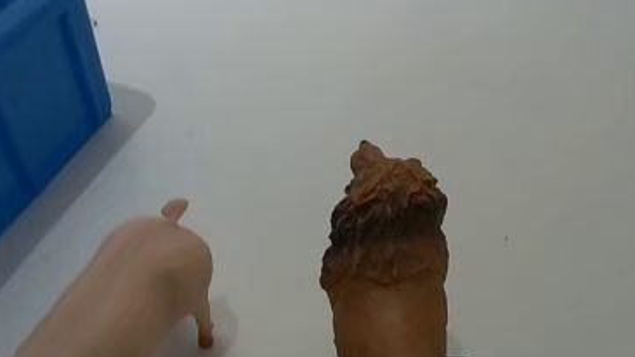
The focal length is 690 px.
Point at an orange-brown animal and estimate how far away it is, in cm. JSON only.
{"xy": [384, 272], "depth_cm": 16.4}
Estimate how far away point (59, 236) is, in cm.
25.3
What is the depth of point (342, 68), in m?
0.341
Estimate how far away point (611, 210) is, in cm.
27.4
